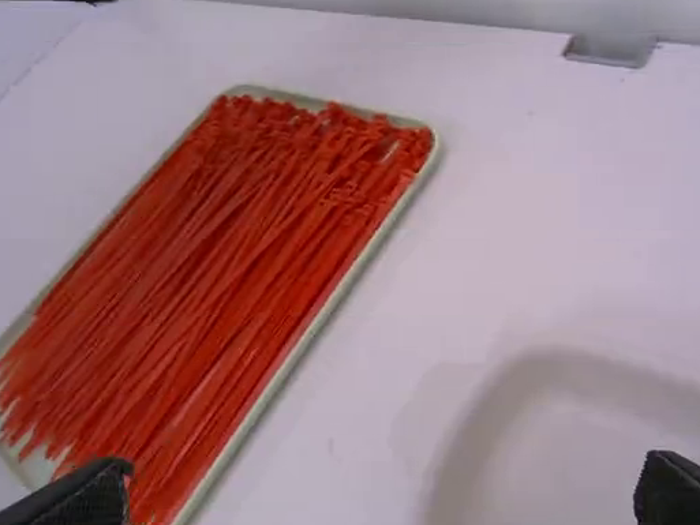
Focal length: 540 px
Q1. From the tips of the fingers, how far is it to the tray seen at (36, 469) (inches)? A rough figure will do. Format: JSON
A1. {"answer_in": 15}

